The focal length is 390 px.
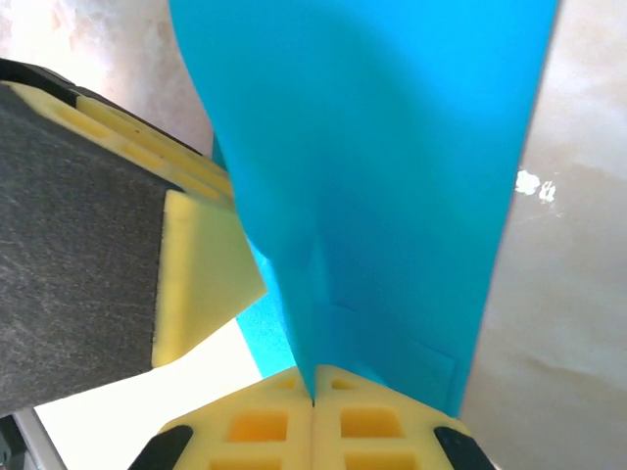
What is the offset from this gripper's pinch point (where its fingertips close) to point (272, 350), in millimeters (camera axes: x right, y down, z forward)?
(-14, 0, 29)

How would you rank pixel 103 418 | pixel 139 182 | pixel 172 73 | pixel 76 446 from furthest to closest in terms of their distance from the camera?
pixel 76 446 > pixel 103 418 > pixel 172 73 > pixel 139 182

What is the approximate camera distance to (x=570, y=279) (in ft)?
0.245

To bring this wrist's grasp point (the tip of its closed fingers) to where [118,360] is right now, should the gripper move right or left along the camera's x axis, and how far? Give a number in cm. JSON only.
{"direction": "left", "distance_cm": 3.4}

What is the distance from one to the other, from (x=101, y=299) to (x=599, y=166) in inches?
3.56

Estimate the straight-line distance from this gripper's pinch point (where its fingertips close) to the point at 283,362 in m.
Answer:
0.029

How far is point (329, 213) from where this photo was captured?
0.330ft

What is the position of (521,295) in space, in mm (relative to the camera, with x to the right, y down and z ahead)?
(43, 12, 80)

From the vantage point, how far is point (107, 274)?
2.44 inches

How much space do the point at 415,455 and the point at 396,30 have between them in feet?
0.279

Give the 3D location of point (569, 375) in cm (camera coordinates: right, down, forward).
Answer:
(5.1, 2.7, 7.6)

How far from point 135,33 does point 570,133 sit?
6.16 inches

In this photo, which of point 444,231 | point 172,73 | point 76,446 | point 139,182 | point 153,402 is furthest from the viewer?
point 76,446

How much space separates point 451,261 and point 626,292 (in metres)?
0.032

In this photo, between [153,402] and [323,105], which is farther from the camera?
[153,402]

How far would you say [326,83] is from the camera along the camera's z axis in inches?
3.73

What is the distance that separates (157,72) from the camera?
146 mm

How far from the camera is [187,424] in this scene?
2.51 inches

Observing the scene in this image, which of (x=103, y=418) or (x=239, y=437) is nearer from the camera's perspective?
(x=239, y=437)

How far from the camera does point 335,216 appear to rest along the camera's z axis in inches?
3.94

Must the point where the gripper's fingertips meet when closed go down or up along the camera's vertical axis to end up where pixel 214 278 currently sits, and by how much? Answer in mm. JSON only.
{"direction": "up", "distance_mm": 28}

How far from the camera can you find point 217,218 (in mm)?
73

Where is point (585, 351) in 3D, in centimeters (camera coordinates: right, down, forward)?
(5.3, 2.2, 7.4)

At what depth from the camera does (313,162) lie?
0.320 ft

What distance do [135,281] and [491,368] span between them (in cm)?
7.6

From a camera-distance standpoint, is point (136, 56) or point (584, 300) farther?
point (136, 56)

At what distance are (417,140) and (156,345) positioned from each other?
6.9 centimetres
